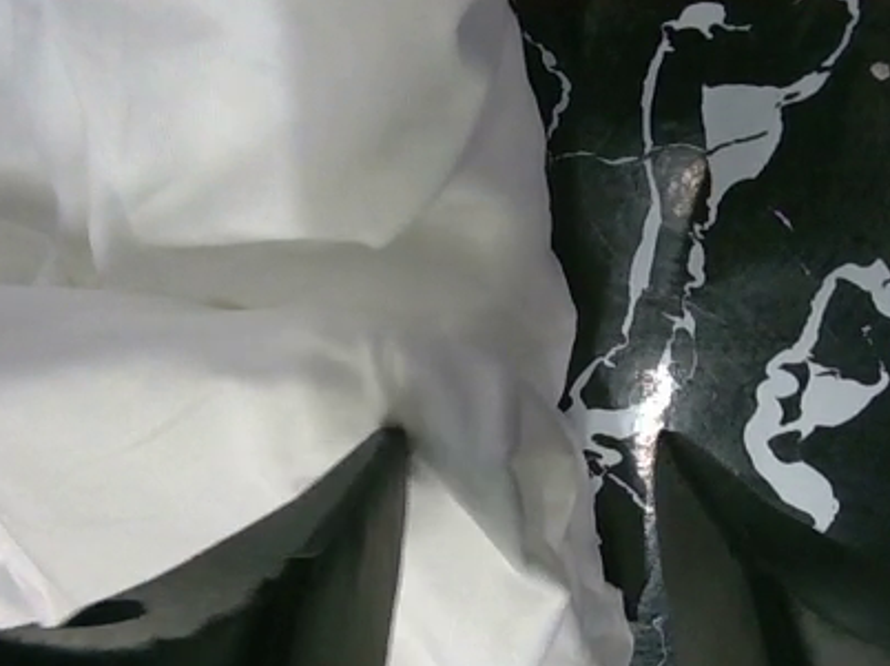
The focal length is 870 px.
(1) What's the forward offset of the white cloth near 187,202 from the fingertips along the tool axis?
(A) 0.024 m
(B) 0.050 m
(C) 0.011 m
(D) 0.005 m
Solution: (A)
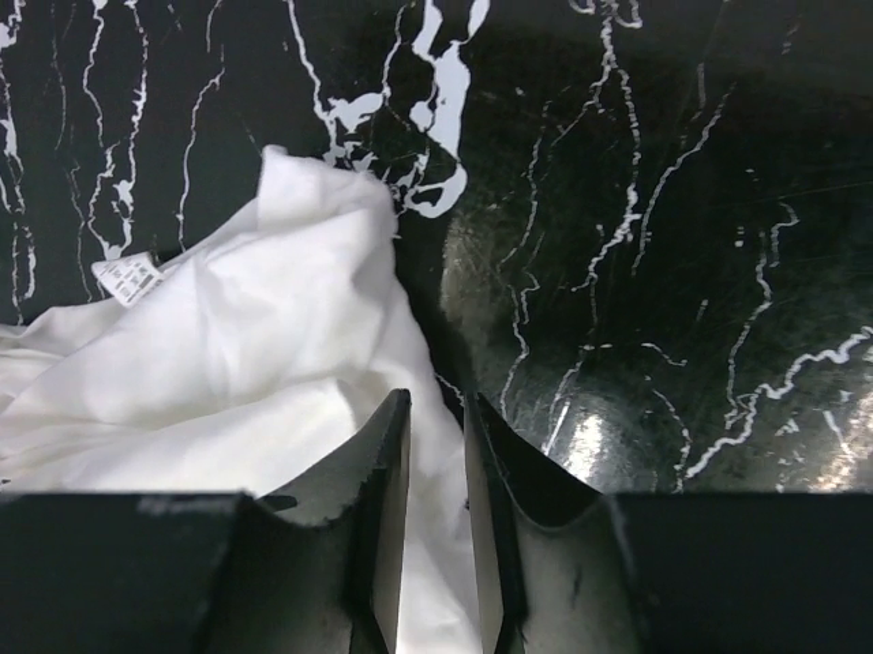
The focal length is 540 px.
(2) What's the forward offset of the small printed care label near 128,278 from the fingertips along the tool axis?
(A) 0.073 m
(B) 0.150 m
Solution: (A)
